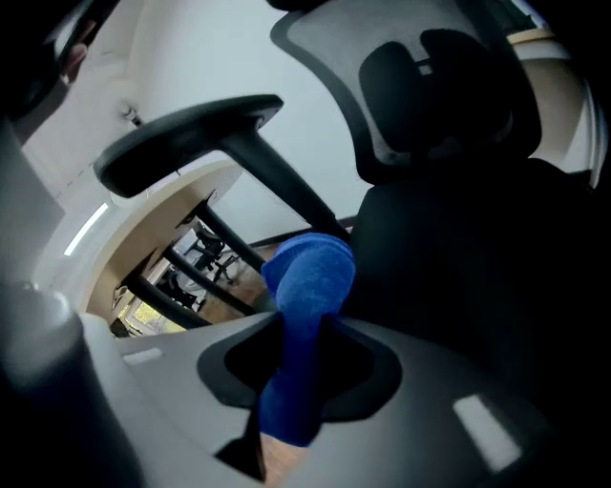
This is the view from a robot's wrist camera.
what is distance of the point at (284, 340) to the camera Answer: 3.4 inches.
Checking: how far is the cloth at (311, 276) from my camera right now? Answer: 3.9 inches.
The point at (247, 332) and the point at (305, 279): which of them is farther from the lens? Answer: The point at (305, 279).
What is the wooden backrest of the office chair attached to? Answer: The backrest is mesh, not wooden.
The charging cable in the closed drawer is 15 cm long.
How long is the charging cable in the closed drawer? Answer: The charging cable in the closed drawer is 15 cm long.
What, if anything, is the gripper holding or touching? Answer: The gripper is touching a blue, fabric-like object.
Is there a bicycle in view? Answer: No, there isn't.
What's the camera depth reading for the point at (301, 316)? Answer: 3.5 inches.
